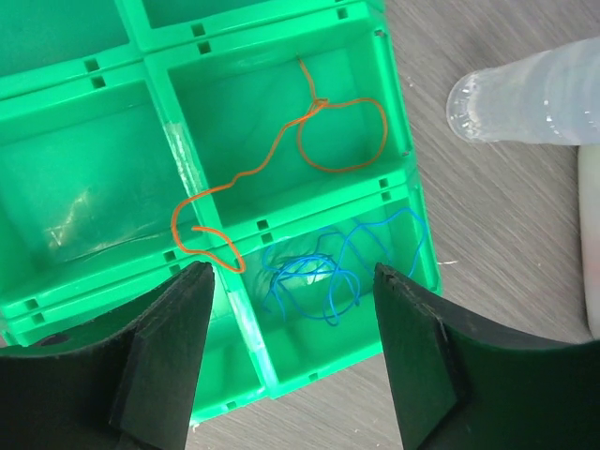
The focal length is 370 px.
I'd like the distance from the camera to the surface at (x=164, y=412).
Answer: 9.5 cm
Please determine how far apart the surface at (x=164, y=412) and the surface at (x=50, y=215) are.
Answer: 25.7 cm
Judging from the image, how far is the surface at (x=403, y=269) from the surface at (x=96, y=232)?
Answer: 26.9 cm
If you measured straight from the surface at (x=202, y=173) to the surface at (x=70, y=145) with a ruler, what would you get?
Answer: 13.3 cm
